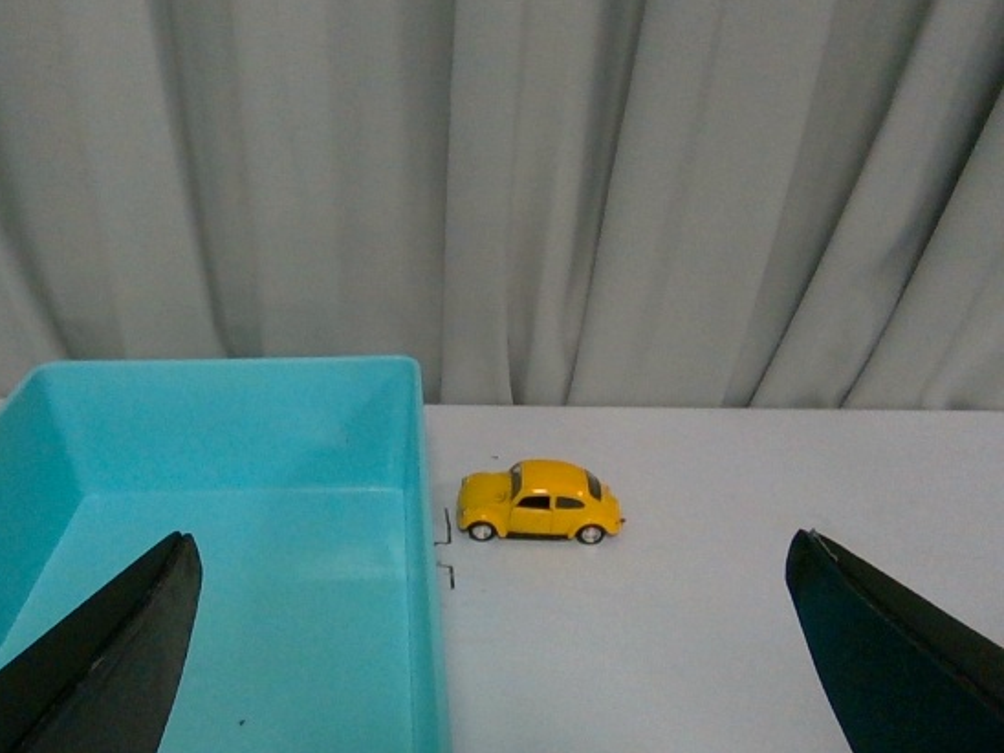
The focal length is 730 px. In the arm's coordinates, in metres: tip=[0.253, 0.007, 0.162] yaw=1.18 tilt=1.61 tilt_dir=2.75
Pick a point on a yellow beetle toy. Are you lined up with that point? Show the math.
Yellow beetle toy: at (541, 504)
Spot straight below the gripper: below the image
Offset right in the image ≈ 0.073 m
Offset up in the image ≈ 0.285 m
Image right, in the arm's axes = (cos(yaw), sin(yaw)) = (cos(1.18), sin(1.18)) = (0.381, 0.925)
Image up, in the arm's axes = (-sin(yaw), cos(yaw)) = (-0.925, 0.381)
Move = offset right × image right + offset up × image up = 0.073 × (0.381, 0.925) + 0.285 × (-0.925, 0.381) = (-0.236, 0.176) m
Goal = tip + move = (0.253, 0.007) + (-0.236, 0.176) = (0.017, 0.183) m
Distance to move = √((-0.236)² + 0.176²) = 0.294 m
Lined up (within 0.02 m)? 0.294 ≥ 0.02, so no
